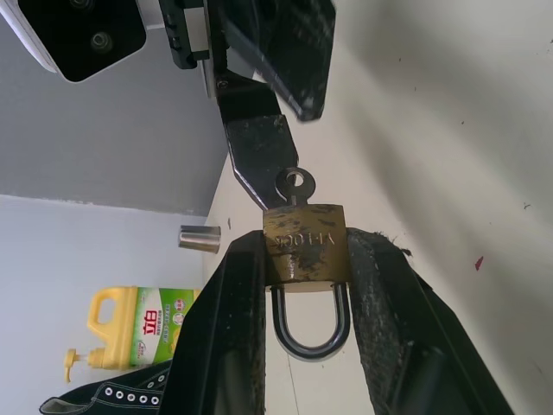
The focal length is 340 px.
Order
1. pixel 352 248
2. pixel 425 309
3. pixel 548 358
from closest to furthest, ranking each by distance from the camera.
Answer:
pixel 425 309 < pixel 352 248 < pixel 548 358

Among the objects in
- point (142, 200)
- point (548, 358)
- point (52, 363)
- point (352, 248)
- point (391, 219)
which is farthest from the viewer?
point (142, 200)

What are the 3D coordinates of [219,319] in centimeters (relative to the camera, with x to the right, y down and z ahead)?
(-1.0, 2.1, 6.4)

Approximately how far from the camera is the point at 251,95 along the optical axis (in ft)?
0.470

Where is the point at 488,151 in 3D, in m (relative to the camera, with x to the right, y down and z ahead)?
(0.095, -0.026, 0.150)

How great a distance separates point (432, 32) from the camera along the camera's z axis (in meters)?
0.189

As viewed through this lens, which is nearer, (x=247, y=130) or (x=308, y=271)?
(x=308, y=271)

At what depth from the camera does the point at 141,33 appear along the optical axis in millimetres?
146

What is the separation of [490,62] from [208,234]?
0.505m

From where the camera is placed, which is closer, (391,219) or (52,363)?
(391,219)

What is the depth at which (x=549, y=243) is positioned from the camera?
12.4 centimetres

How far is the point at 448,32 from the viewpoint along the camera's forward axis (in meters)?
0.178

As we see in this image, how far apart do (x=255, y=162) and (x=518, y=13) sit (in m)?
0.132

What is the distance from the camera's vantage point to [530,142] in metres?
0.134

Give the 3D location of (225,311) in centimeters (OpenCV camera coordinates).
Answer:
(-1.0, 2.0, 6.6)

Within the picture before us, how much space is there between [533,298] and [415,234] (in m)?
0.065

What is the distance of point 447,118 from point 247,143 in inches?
4.31

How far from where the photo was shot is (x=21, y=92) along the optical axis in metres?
0.520

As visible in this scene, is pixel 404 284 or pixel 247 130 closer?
pixel 404 284

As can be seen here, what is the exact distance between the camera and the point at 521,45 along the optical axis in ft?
0.464

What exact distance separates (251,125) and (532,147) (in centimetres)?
11.2

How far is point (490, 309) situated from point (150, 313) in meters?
0.499

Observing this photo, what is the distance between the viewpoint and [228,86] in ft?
0.477
